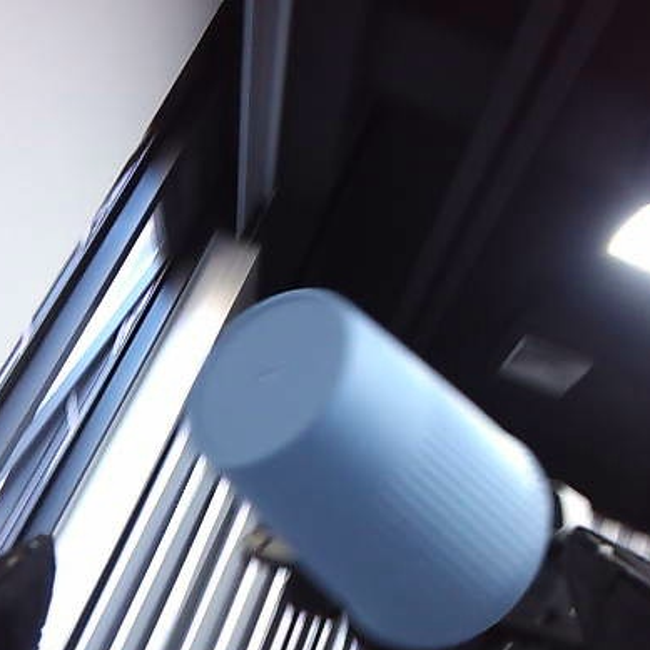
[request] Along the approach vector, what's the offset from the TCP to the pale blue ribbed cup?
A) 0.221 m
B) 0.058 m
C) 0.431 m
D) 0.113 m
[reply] B) 0.058 m
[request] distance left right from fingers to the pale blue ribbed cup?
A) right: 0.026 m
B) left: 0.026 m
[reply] A) right: 0.026 m
